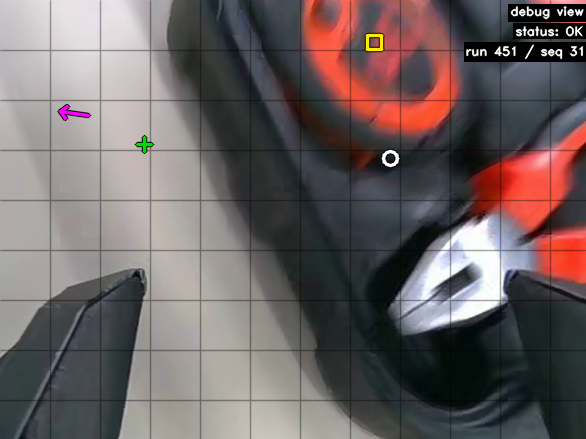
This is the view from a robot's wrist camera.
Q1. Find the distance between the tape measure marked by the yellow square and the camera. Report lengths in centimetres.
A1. 14.2 cm

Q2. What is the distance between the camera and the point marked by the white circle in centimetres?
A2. 13.5 cm

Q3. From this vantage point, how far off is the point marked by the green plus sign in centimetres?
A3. 13.5 cm

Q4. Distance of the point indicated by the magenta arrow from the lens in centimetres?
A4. 12.9 cm

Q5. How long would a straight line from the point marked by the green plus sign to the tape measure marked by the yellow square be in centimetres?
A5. 6.2 cm

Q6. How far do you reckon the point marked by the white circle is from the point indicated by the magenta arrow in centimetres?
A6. 7.8 cm

